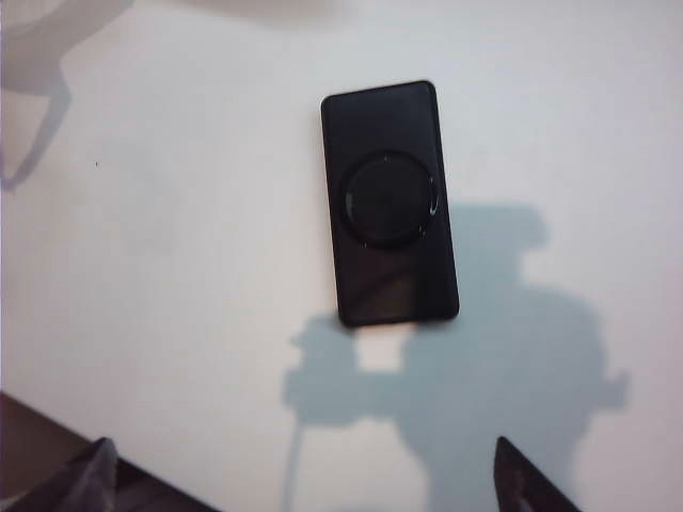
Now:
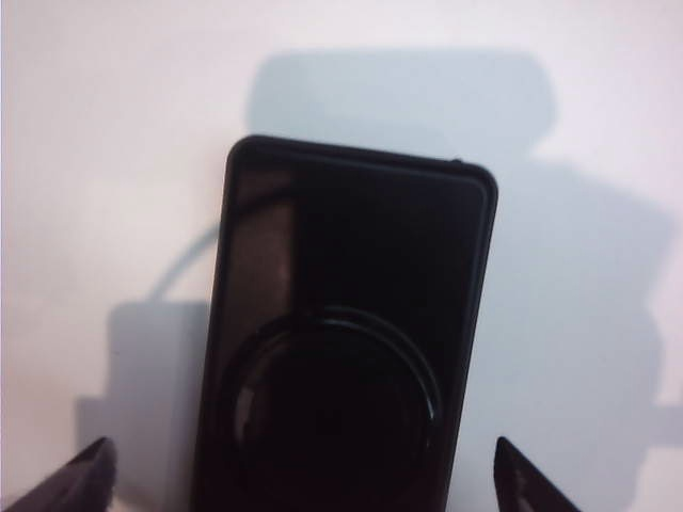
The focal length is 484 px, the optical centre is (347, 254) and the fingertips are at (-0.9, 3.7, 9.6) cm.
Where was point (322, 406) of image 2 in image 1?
[382, 191]
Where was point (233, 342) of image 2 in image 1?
[338, 175]
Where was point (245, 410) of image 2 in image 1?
[350, 202]
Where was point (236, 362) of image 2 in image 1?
[341, 184]
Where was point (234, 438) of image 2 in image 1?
[347, 216]
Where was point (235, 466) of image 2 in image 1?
[350, 229]
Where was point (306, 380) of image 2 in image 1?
[373, 182]
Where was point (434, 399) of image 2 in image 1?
[430, 175]
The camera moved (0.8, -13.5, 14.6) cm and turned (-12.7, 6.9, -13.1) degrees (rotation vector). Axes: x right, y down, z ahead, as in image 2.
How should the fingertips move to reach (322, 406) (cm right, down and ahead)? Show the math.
Match in image 1: (382, 191)
Lens distortion: small
Corrected for the turn = (382, 191) rotated by (12.7, -6.9, 13.1) degrees = (351, 82)
Shift in y = 82 - 406 = -324 px
Pixels from centre = 82 - 254 = -172 px
Depth = (focal length * move down - pixels from centre * move ahead) / shift = (484 * (-13.5) - (-172) * 14.6) / (-324) = (-6534 - (-2511.2)) / (-324) = -4022.8 / (-324) = 12.4 cm
Right of the camera = (x - centre x) * depth / focal length = (322 - 347) * 12.4 / 484 = -0.6 cm
Down from the camera = (y - centre y) * depth / focal length = (406 - 254) * 12.4 / 484 = 3.9 cm
From the fingertips = (right, down, depth) - fingertips = (-0.6, 3.9, 12.4) - (-0.9, 3.7, 9.6) = (0.3, 0.2, 2.8) cm
Would the fingertips close on that exact spot? no
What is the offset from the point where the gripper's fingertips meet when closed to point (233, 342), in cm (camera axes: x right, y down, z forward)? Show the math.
Match in image 1: (338, 175)
Lens distortion: small
Corrected for the turn = (338, 175) rotated by (12.7, -6.9, 13.1) degrees = (310, 52)
Shift in y = 52 - 342 = -290 px
Pixels from centre = 52 - 254 = -202 px
Depth = (focal length * move down - pixels from centre * move ahead) / shift = (484 * (-13.5) - (-202) * 14.6) / (-290) = (-6534 - (-2949.2)) / (-290) = -3584.8 / (-290) = 12.4 cm
Right of the camera = (x - centre x) * depth / focal length = (233 - 347) * 12.4 / 484 = -2.9 cm
Down from the camera = (y - centre y) * depth / focal length = (342 - 254) * 12.4 / 484 = 2.3 cm
From the fingertips = (right, down, depth) - fingertips = (-2.9, 2.3, 12.4) - (-0.9, 3.7, 9.6) = (-2.0, -1.4, 2.8) cm
Would the fingertips close on that exact spot? no
